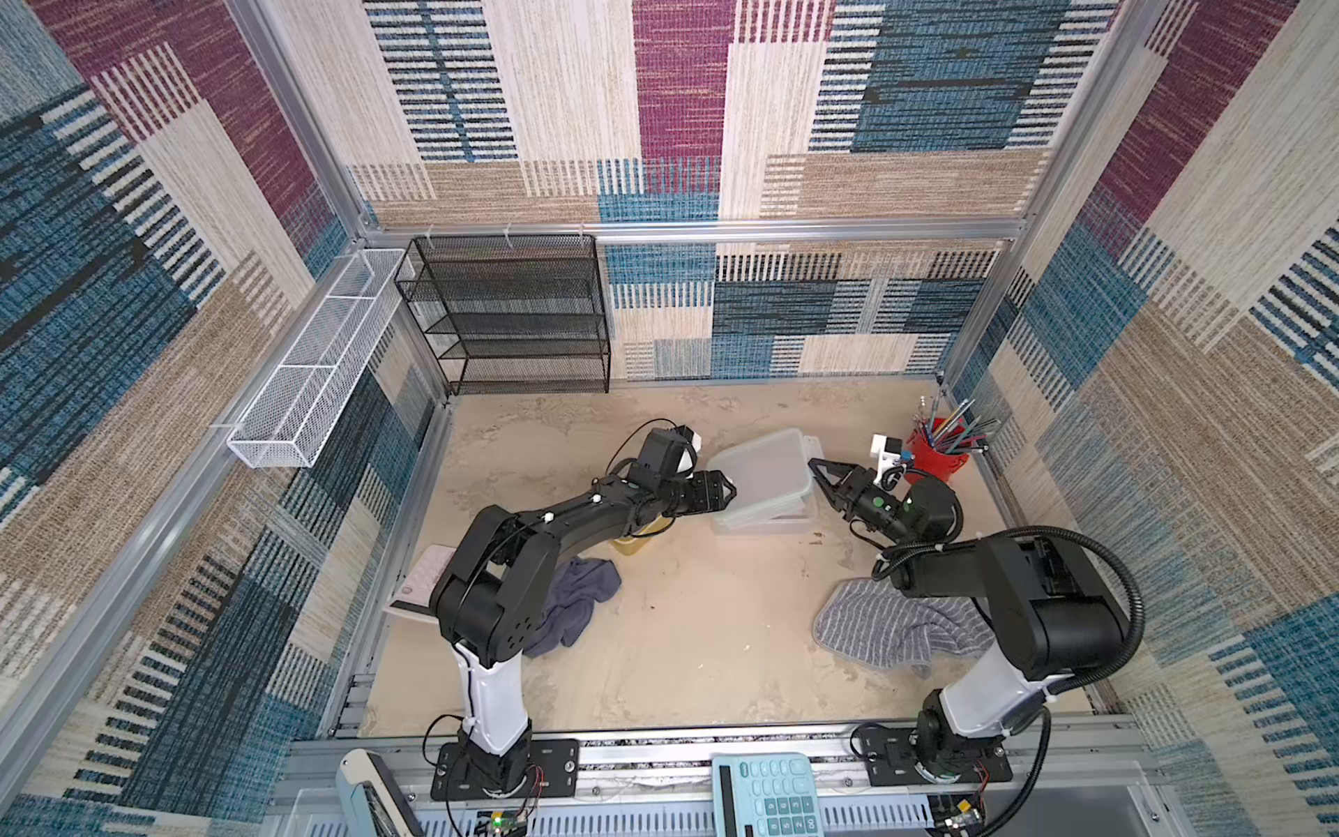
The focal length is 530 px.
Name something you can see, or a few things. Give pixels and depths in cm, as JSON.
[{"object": "pens in red cup", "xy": [951, 432], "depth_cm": 100.1}, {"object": "black wire mesh shelf", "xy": [497, 312], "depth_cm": 111.1}, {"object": "white wire mesh basket", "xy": [295, 407], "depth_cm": 73.4}, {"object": "white handheld device", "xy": [370, 805], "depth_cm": 70.1}, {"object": "aluminium front rail", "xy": [887, 764], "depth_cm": 74.5}, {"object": "teal calculator", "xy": [752, 794], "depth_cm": 71.0}]
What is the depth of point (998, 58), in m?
0.770
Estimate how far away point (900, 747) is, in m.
0.758
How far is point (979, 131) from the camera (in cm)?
84.7
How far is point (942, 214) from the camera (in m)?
0.961
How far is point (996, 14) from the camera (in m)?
0.729
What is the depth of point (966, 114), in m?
0.829
